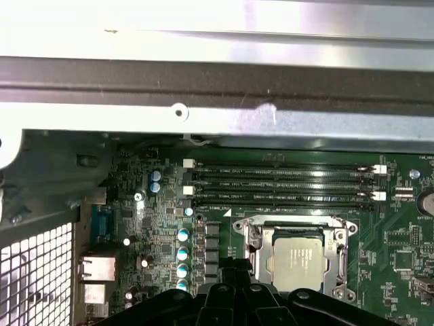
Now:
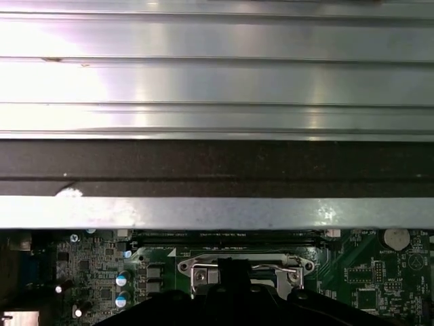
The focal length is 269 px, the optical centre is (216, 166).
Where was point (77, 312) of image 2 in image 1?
[143, 262]
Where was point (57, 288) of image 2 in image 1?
[125, 240]
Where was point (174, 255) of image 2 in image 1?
[230, 215]
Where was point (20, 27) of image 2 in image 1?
out of view
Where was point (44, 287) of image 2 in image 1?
[110, 241]
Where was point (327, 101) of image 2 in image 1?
hidden
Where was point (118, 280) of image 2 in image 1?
[180, 235]
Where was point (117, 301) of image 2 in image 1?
[178, 254]
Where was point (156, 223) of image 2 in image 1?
[332, 135]
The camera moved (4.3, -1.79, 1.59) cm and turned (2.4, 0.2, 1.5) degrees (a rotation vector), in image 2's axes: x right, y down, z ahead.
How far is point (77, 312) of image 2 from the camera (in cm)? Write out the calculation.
Match in image 1: (143, 262)
Lens distortion: small
Corrected for the turn = (143, 262) rotated by (-2.4, -0.2, -1.5) degrees = (144, 277)
Disparity in x = 144 - 77 = 67 px
Pixels from centre = 144 - 216 = -72 px
Depth = (focal length * move right - pixels from centre * move ahead) / disparity = (269 * 4.3 - (-72) * 1.59) / 67 = (1156.7 - (-114.48)) / 67 = 1271.18 / 67 = 19.0 cm
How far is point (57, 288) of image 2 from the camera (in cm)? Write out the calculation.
Match in image 1: (125, 240)
Lens distortion: small
Corrected for the turn = (125, 240) rotated by (-2.4, -0.2, -1.5) degrees = (125, 255)
Disparity in x = 125 - 57 = 68 px
Pixels from centre = 125 - 216 = -91 px
Depth = (focal length * move right - pixels from centre * move ahead) / disparity = (269 * 4.3 - (-91) * 1.59) / 68 = (1156.7 - (-144.69)) / 68 = 1301.39 / 68 = 19.1 cm
